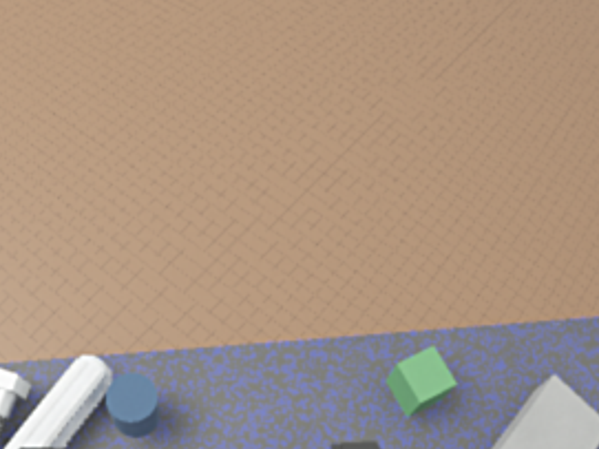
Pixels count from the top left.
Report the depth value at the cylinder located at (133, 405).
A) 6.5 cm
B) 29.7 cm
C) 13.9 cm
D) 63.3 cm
B
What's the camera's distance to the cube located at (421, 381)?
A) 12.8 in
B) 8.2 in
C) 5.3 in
A
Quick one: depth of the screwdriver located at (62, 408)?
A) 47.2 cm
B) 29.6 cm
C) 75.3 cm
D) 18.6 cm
B
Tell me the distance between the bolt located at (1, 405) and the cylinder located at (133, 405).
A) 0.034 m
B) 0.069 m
B
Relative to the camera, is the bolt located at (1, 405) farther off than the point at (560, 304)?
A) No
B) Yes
A
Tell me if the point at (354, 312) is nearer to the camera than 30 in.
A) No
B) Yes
B
